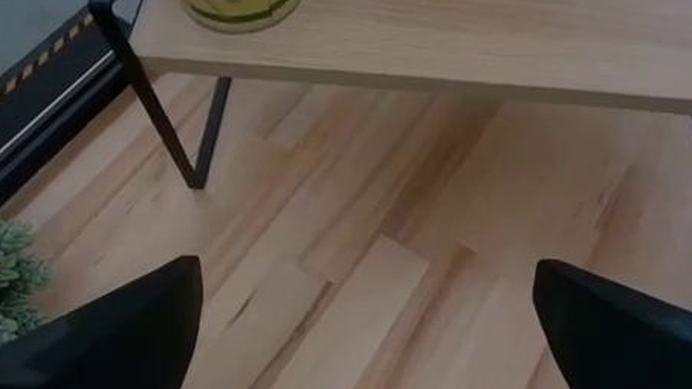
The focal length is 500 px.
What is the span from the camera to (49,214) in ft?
1.207

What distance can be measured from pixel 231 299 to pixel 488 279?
180 mm

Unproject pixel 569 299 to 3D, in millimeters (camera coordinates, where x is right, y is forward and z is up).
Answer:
(43, 96, -20)

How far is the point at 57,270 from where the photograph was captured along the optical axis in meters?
0.348

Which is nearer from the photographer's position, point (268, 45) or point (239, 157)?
point (268, 45)

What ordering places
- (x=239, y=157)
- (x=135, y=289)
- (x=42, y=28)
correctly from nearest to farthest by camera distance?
(x=135, y=289)
(x=239, y=157)
(x=42, y=28)

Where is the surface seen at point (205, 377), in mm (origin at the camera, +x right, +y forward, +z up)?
(-92, 317, -119)

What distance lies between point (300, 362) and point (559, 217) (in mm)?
218

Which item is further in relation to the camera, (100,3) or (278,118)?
(278,118)

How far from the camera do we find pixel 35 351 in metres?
0.061

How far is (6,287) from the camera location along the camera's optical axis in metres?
0.258

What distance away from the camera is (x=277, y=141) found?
0.400m

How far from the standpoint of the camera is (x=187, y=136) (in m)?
0.400

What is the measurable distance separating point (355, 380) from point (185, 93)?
0.271m

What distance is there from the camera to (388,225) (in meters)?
0.368

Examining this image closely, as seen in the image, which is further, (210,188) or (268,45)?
(210,188)

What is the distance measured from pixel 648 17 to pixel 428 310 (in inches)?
8.50

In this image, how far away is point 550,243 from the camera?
0.364 meters

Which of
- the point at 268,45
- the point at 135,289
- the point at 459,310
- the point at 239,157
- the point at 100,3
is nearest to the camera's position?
the point at 135,289

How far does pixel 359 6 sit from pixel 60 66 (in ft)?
5.032

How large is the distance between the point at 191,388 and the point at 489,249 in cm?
22.5

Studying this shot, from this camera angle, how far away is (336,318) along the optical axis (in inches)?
13.25

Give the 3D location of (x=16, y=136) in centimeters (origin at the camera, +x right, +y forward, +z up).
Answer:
(-26.5, 38.8, 4.7)
